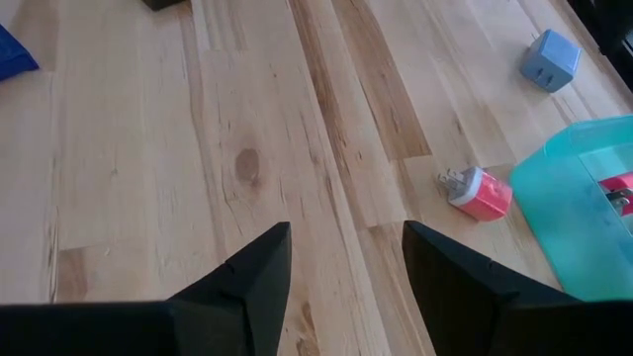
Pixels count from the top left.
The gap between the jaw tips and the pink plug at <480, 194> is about 16.2 centimetres.
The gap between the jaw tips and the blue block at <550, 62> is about 34.2 centimetres.
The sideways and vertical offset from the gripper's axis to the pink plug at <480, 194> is 10.4 centimetres right and 3.7 centimetres down.
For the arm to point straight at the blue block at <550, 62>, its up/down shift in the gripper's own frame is 5.2 centimetres up.
